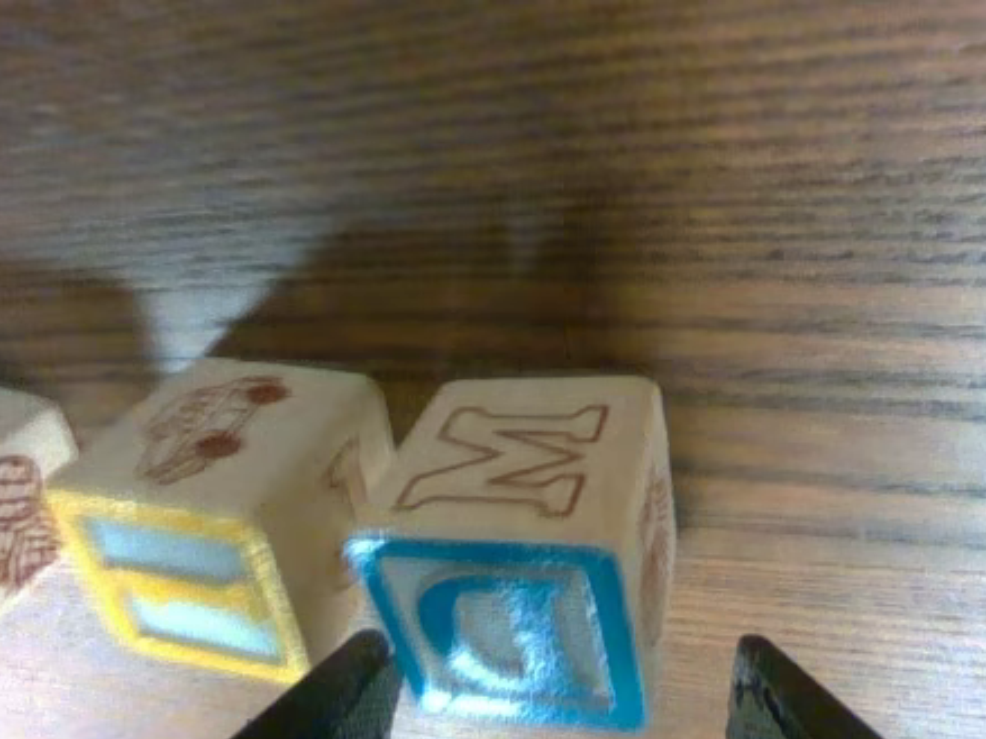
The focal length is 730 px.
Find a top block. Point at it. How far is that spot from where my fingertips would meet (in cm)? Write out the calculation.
Where the fingertips would meet: pixel (555, 669), depth ≈ 9.5 cm
Top block: pixel (510, 546), depth ≈ 7.3 cm
Ahead = object depth - fingertip depth = 7.3 - 9.5 = -2.2 cm
Right of the fingertips ≈ -0.4 cm
Down from the fingertips ≈ -2.0 cm
Straight-line distance = √(ahead² + right² + down²) = √((-2.2)² + (-0.4)² + (-2.0)²) = 3.0 cm
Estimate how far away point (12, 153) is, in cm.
9.6
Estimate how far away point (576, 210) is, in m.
0.082
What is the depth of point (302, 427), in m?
0.092
